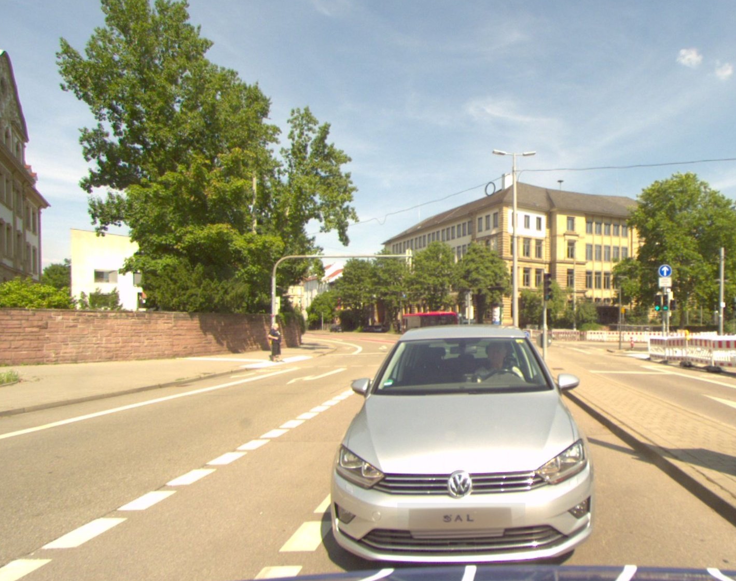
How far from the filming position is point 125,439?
8.46 metres

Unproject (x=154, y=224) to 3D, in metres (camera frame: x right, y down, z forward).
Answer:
(-10.81, -3.36, 28.85)

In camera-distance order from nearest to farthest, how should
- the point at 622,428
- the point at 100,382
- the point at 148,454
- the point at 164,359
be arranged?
the point at 622,428, the point at 148,454, the point at 100,382, the point at 164,359

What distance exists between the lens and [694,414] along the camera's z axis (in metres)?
7.30

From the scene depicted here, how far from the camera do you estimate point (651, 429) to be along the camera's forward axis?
19.2ft

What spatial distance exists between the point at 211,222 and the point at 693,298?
166ft

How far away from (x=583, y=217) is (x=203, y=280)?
199 feet

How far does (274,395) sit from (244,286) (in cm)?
1538

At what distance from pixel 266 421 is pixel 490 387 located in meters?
5.73

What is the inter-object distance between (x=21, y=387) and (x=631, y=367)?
19.7 m

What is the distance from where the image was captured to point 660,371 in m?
15.0

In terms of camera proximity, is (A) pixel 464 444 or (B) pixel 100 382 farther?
(B) pixel 100 382

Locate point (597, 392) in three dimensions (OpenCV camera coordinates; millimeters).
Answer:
(5044, 2216, 9366)

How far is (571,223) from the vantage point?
72.4 meters

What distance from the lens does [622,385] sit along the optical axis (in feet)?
36.7

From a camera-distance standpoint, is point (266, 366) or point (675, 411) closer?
point (675, 411)

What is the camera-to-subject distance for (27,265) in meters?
52.9

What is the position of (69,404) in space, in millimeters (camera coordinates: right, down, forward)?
(-6477, 2646, 12301)

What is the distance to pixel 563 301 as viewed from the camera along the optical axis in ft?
200

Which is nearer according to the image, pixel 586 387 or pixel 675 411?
pixel 675 411

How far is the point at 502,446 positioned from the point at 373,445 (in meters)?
0.87

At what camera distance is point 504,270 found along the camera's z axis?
59.3 metres

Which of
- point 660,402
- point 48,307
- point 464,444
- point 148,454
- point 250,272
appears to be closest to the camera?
point 464,444
